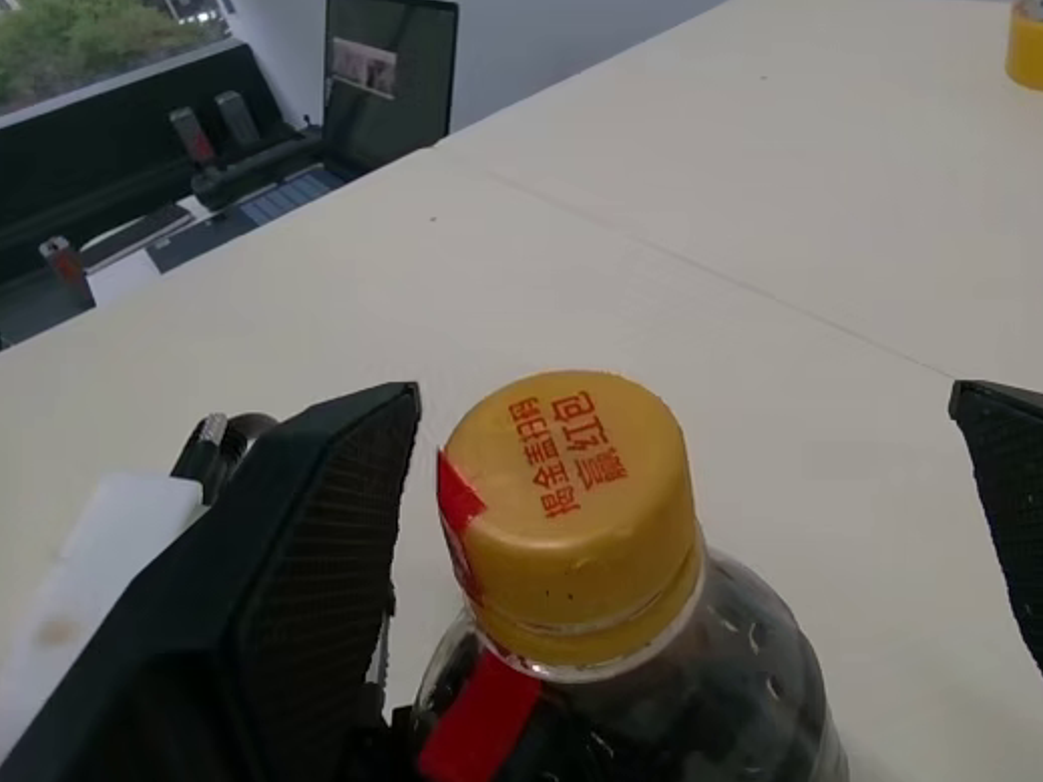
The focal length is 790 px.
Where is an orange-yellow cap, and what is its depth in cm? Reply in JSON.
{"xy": [567, 511], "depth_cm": 8.5}
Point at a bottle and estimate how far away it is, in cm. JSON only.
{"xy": [617, 672], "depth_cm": 9.7}
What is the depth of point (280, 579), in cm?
6.2
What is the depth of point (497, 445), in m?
0.094
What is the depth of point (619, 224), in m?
0.465
